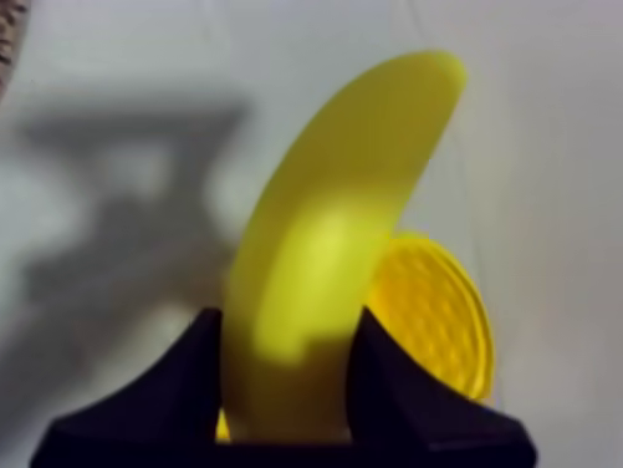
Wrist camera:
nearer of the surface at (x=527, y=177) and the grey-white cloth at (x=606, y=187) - the grey-white cloth at (x=606, y=187)
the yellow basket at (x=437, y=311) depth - 14.0 inches
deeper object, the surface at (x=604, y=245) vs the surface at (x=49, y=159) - the surface at (x=604, y=245)
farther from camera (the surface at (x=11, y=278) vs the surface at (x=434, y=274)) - the surface at (x=434, y=274)
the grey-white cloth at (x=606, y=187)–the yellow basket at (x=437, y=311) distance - 6.8 inches
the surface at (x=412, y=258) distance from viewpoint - 12.6 inches
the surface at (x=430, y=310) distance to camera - 14.1 inches
